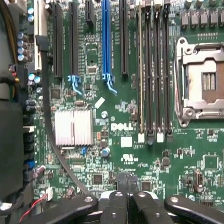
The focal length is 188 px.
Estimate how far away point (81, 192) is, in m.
0.227
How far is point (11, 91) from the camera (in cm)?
20.1
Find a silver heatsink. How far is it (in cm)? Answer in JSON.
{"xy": [73, 127], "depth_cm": 22.2}
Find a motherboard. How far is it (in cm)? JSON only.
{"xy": [119, 128], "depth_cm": 22.3}
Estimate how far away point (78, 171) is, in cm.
22.9
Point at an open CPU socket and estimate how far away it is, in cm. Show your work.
Position in the image: (209, 81)
Edges: (208, 42), (211, 118)
Span in the image = √((211 − 208)² + (118 − 42)²) = 76 px
Physical span ≈ 8.4 cm
Distance = focal length × physical span / span in the image = 188 × 8.4 / 76 = 20.8 cm
